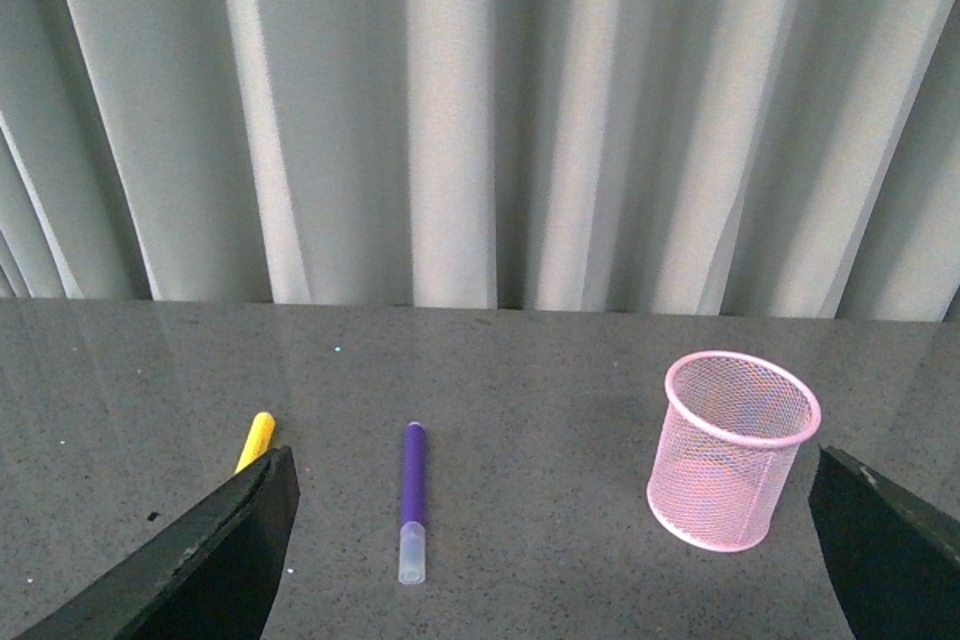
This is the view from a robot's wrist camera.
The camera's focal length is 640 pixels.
Which direction and how far sideways to align the fingertips with the purple pen, in mm? Leave out the unit. Count right as positive. Answer: -62
Along the direction of approach, how far does the purple pen lie ahead of the tips, in mm? Leave out the unit. Answer: 272
